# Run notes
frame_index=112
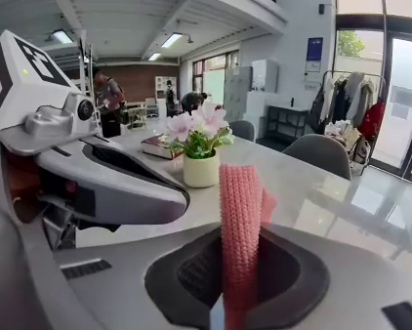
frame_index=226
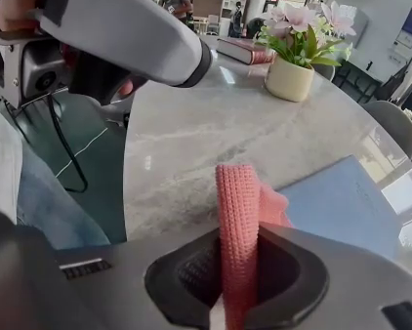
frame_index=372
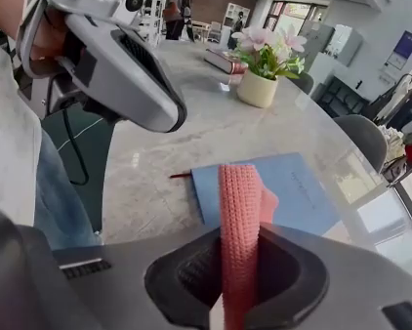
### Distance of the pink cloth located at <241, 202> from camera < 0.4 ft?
Yes

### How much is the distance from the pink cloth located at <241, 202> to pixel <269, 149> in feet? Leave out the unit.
0.7

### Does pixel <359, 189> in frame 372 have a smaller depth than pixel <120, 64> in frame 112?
Yes

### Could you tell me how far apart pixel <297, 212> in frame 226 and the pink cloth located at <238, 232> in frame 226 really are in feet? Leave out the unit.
0.3

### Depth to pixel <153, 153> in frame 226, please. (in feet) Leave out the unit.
0.6

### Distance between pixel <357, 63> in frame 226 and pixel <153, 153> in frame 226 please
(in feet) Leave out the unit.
11.1

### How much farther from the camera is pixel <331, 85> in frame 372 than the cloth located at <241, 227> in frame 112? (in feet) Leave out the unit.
5.9

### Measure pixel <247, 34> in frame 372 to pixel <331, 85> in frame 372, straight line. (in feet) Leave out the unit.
10.0

